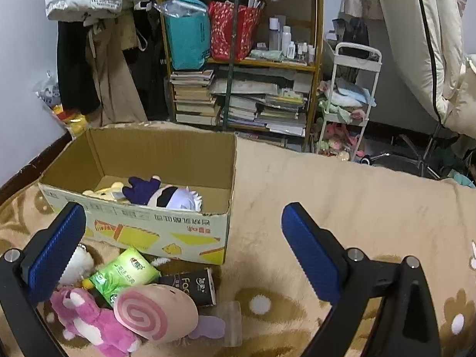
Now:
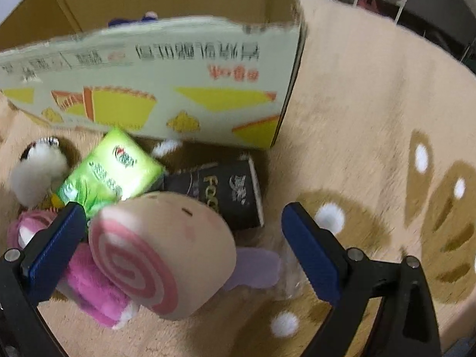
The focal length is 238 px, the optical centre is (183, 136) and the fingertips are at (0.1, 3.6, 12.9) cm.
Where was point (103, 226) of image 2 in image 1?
[127, 296]
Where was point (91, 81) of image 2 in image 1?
[125, 222]
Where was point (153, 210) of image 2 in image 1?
[155, 290]
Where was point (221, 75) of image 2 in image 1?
[193, 230]
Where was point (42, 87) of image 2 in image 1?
[90, 216]
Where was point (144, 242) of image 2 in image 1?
[152, 301]
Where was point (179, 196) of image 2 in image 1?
[168, 286]
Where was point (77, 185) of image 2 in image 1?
[106, 276]
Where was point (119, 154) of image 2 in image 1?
[134, 262]
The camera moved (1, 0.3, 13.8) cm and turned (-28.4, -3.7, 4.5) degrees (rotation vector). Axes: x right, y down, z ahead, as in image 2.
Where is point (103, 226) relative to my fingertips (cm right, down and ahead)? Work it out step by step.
Match in image 1: (127, 296)
Lens distortion: too large to triangulate
Depth by eye ≈ 11.2 cm
Right of the camera ≈ -4.2 cm
Down from the camera ≈ 4.7 cm
Offset = (right, down, depth) - fingertips = (-4.2, 4.7, 11.2) - (0.1, 3.6, 12.9) = (-4.3, 1.1, -1.7) cm
Between the fingers? maybe
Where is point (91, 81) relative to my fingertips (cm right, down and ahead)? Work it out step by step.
Match in image 1: (125, 222)
Lens distortion: small
Corrected for the turn = (125, 222) rotated by (28.4, 3.7, -4.5) degrees = (146, 103)
Parallax in x = 146 - 91 = 55 px
Pixels from centre = 146 - 183 = -37 px
Depth = (focal length × move right - pixels from centre × move ahead) / parallax = (238 × 1 - (-37) × 13.8) / 55 = (238 - (-510.6)) / 55 = 748.6 / 55 = 13.6 cm
Right of the camera ≈ -5.7 cm
Down from the camera ≈ -3.4 cm
Offset = (right, down, depth) - fingertips = (-5.7, -3.4, 13.6) - (0.1, 3.6, 12.9) = (-5.8, -7.0, 0.7) cm
Between the fingers? no
